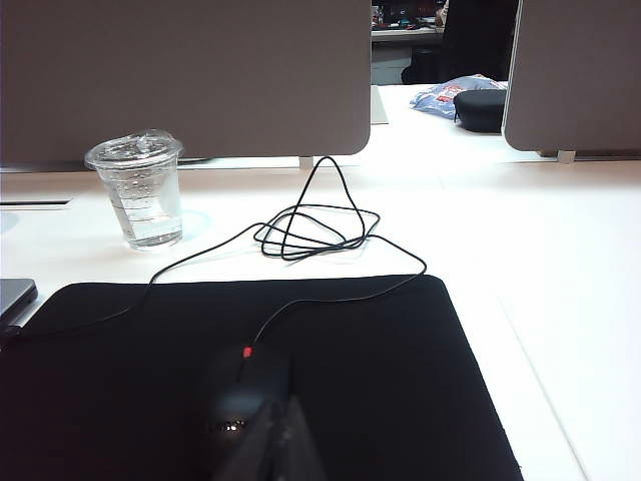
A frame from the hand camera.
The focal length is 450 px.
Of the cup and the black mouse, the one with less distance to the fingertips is the black mouse.
